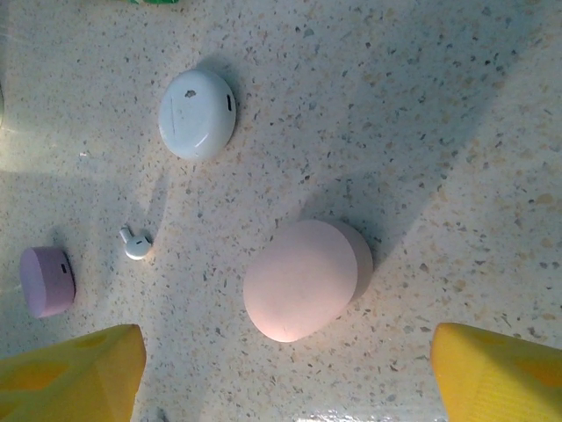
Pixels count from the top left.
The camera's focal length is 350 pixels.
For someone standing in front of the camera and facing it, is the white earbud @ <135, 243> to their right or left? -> Right
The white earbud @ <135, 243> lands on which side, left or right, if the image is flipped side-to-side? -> Right
